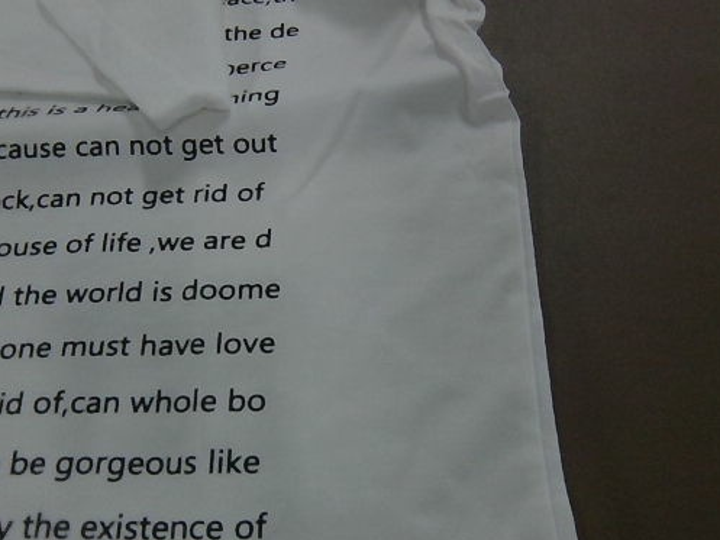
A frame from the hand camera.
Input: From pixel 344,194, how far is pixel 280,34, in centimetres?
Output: 9 centimetres
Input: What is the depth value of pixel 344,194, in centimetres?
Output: 28 centimetres
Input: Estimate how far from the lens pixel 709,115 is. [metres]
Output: 0.29 metres
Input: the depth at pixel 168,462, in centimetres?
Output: 24 centimetres
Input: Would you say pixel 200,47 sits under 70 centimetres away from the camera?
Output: Yes
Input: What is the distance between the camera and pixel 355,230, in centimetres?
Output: 27 centimetres
